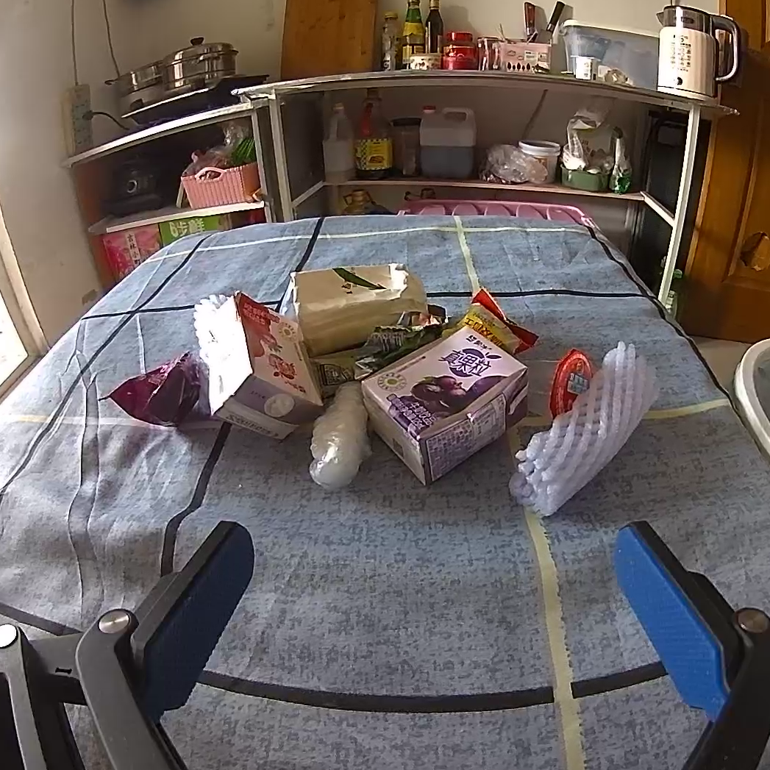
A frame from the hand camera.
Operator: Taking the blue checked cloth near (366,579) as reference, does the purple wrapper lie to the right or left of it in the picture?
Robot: left
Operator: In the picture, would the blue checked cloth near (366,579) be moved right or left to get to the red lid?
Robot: right
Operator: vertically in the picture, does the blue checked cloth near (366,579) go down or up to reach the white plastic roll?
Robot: up
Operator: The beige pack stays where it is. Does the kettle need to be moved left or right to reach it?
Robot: left
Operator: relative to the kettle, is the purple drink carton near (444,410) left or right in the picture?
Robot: left
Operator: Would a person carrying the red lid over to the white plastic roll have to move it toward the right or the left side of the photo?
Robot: left
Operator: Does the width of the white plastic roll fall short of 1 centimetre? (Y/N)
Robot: N
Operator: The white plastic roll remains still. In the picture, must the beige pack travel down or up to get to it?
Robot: down
